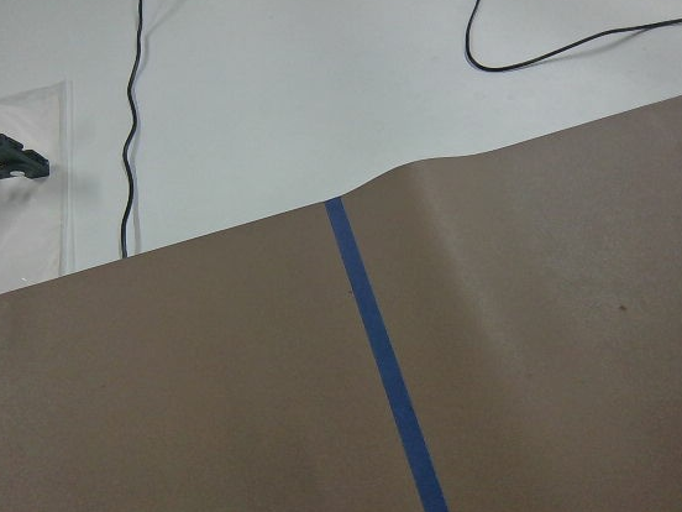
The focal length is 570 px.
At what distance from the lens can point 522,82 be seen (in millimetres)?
516

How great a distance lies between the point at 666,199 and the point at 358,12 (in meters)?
0.383

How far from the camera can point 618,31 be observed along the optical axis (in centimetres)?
53.5

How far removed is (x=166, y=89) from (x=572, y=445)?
0.478 meters

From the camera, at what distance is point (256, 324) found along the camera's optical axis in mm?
306

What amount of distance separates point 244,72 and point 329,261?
0.314 metres

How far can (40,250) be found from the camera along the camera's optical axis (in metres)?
0.479

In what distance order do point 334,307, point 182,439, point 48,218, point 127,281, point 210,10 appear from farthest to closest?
point 210,10 > point 48,218 > point 127,281 > point 334,307 > point 182,439

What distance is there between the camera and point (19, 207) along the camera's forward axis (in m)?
0.505

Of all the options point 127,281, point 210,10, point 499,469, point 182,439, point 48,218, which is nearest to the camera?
point 499,469

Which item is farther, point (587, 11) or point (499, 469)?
point (587, 11)

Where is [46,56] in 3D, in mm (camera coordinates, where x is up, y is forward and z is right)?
(209, 606, -309)

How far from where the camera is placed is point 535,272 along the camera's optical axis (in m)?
0.302

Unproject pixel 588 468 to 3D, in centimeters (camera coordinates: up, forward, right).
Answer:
(-9.4, 25.2, 10.9)

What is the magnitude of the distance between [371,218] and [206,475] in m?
0.160

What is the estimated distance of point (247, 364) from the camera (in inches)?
11.64

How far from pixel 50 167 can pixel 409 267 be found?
379mm

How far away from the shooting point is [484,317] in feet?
0.960

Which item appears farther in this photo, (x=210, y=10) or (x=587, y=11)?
(x=210, y=10)

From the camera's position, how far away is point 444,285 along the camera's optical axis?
304 mm

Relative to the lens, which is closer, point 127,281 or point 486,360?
point 486,360

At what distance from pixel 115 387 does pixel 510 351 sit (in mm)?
202

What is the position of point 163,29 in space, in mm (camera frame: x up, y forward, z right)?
(239, 608, -186)
